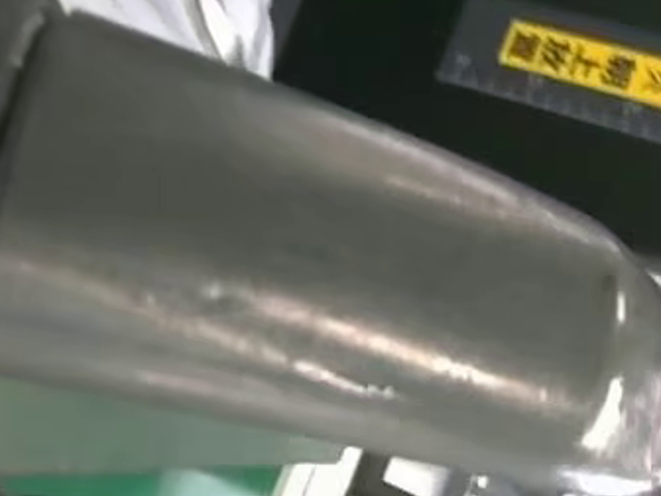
From the viewpoint of this photo, the surface at <636, 10> is 40cm away.
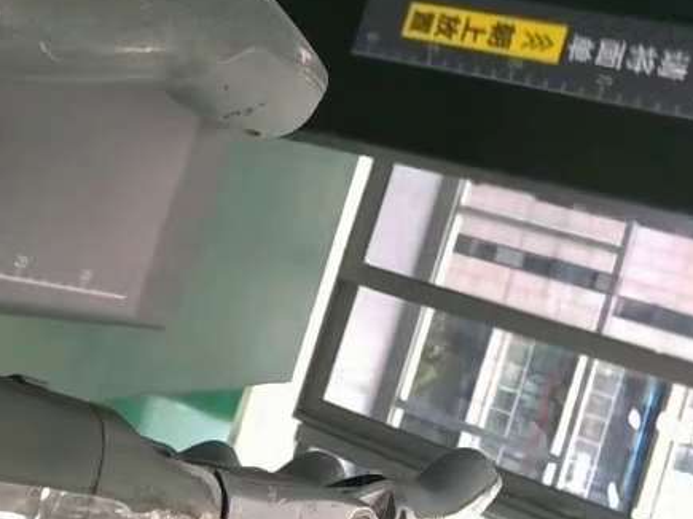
From the viewpoint of this photo, the surface at <545, 75> is 38cm away.
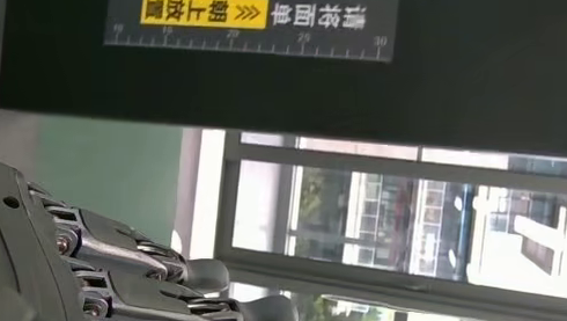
From the viewpoint of this photo, the surface at <146, 39> is 35cm away.
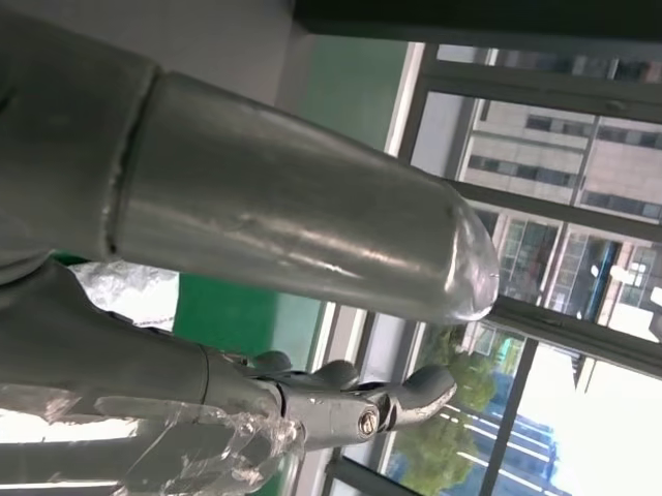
From the viewpoint of this photo, the surface at <110, 32> is 29cm away.
